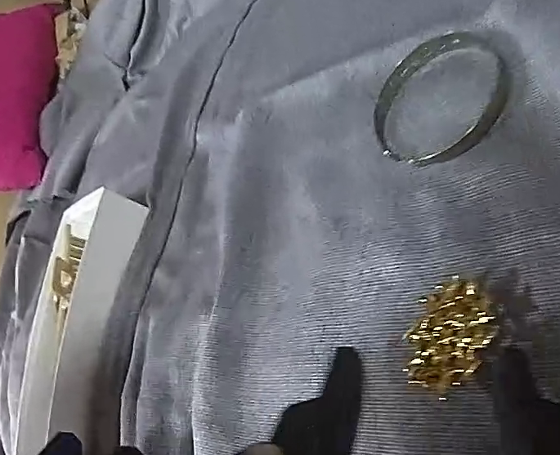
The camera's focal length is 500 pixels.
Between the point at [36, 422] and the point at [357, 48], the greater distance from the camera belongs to the point at [36, 422].
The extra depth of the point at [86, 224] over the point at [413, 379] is 24.8 centimeters.
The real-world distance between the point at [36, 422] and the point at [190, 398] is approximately 25.7 centimeters.
